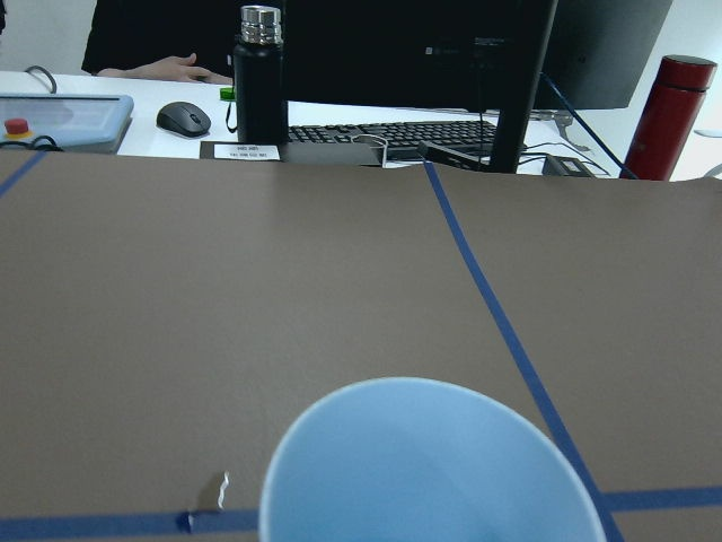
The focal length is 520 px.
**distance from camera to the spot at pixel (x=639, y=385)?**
approximately 12.5 inches

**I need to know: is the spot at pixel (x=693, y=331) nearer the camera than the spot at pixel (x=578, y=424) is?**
no

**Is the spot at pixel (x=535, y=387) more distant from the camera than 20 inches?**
no

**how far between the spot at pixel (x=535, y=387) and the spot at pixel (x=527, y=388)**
approximately 0.2 inches

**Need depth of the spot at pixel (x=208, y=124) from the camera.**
approximately 34.9 inches

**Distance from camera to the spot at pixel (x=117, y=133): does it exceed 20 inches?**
yes

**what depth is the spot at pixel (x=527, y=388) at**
approximately 12.1 inches

